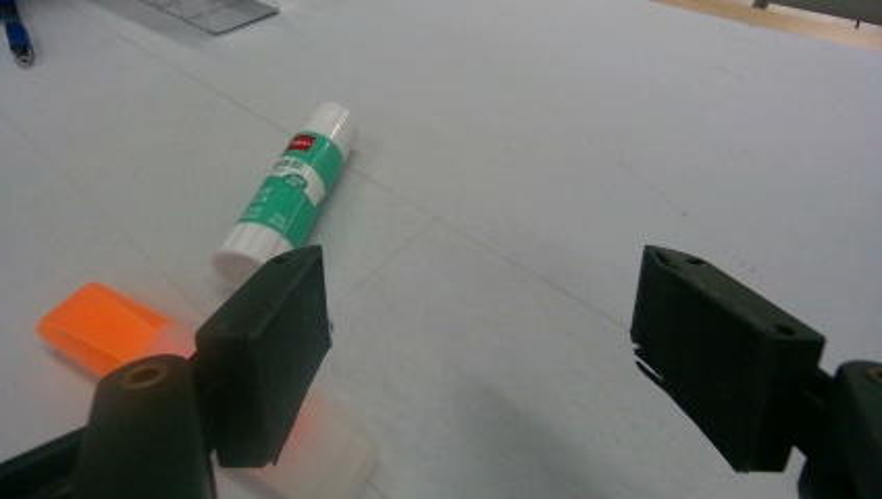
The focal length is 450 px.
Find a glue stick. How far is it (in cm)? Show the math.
Pixel: (290, 190)
Edges: (265, 180), (317, 215)
Span in the image = √((317 - 265)² + (215 - 180)²) = 63 px
Physical span ≈ 2.3 cm
Distance from the camera = focal length · physical span / span in the image = 450 · 2.3 / 63 = 16.4 cm
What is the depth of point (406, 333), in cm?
15.9
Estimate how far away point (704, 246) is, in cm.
18.5
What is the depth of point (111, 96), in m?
0.27
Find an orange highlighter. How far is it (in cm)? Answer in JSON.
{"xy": [98, 329], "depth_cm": 14.4}
